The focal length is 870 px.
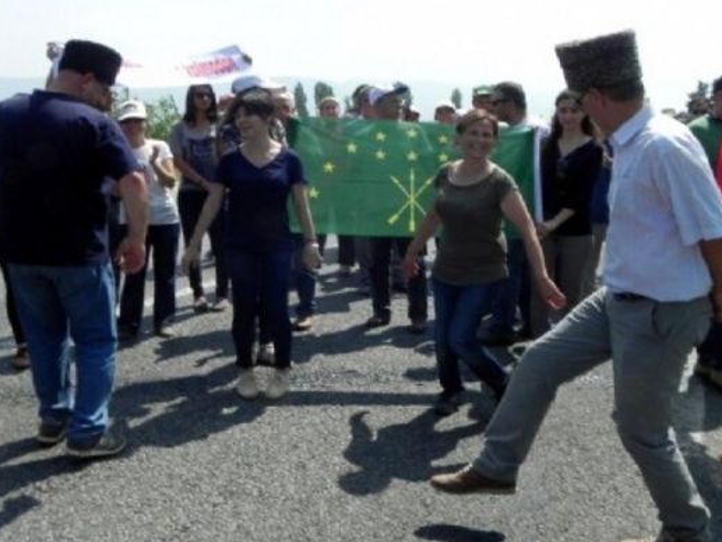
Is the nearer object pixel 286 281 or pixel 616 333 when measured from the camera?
pixel 616 333

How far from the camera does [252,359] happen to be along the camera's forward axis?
554 centimetres

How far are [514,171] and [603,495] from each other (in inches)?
133

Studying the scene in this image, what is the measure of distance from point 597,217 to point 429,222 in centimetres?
235

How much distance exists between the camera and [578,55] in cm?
322

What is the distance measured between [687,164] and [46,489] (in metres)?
3.20

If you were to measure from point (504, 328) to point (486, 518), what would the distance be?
305cm

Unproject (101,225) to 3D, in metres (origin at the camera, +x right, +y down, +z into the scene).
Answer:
(-1.32, -0.23, 4.46)

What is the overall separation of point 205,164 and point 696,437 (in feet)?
15.0

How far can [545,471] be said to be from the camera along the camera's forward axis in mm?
4313

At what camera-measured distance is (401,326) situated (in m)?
7.38

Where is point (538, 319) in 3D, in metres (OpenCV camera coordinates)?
(1.32, 0.36, 6.44)

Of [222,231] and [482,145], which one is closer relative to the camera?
[482,145]

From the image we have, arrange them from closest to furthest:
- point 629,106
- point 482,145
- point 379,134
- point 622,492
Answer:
1. point 629,106
2. point 622,492
3. point 482,145
4. point 379,134

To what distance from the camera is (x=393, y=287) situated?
8.82m

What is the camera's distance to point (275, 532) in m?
3.68

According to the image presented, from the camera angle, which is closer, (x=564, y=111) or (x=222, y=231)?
(x=564, y=111)

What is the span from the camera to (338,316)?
7.77 metres

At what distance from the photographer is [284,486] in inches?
164

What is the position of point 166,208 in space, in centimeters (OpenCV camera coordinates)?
(-155, -50, 700)

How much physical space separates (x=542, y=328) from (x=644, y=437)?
10.5ft

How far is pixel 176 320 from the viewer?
756 cm

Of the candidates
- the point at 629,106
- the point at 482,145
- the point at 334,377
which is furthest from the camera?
the point at 334,377
